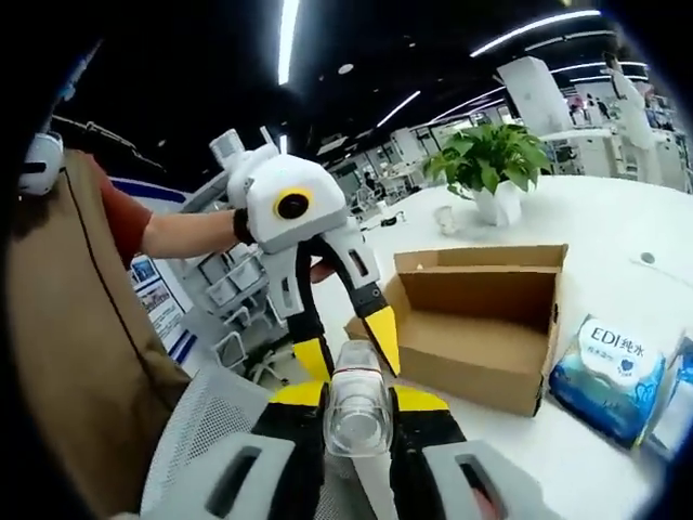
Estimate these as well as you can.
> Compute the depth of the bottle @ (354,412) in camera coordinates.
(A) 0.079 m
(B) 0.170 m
(A) 0.079 m
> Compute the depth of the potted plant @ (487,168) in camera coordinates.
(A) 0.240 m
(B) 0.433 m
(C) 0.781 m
(B) 0.433 m
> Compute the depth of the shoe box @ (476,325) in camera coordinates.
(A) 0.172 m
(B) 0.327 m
(B) 0.327 m
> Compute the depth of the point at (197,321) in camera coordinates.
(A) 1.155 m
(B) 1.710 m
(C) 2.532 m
(B) 1.710 m
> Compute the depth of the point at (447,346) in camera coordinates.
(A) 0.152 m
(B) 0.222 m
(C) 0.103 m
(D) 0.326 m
(D) 0.326 m
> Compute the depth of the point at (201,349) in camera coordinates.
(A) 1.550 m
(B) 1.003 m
(A) 1.550 m
